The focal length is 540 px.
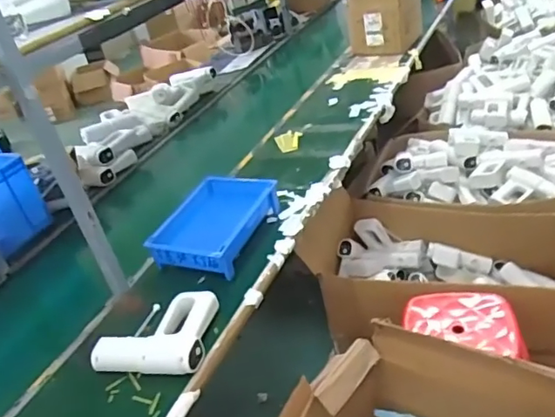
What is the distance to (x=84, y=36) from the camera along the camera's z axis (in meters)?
1.127

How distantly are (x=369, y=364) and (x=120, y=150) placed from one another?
43.54 inches

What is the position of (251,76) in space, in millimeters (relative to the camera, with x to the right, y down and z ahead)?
(-127, -639, 2592)

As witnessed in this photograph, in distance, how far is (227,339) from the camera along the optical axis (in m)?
1.061

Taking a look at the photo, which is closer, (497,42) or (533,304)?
(533,304)

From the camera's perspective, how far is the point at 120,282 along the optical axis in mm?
1211

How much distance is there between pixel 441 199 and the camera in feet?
5.883

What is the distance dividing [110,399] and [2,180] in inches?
29.83

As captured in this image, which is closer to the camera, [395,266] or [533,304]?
[533,304]

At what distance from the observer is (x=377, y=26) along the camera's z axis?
209.7cm

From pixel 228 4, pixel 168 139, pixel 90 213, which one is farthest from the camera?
pixel 228 4

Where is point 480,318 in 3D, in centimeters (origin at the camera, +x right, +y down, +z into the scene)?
(49.2, 26.8, 130.9)

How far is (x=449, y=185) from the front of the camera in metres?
1.800

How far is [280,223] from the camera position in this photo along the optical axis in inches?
52.48

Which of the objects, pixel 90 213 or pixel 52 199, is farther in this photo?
pixel 52 199

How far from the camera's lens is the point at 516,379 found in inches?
42.86

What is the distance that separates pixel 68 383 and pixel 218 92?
151.2 centimetres

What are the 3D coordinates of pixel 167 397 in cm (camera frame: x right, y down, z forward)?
(-20.0, 34.3, 97.1)

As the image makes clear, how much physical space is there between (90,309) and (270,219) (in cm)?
55.0

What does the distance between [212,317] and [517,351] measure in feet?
2.352

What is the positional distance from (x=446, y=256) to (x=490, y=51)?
1.345m

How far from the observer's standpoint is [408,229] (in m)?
1.835

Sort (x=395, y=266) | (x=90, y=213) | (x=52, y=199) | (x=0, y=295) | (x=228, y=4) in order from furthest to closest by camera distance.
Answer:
(x=228, y=4) → (x=395, y=266) → (x=52, y=199) → (x=0, y=295) → (x=90, y=213)
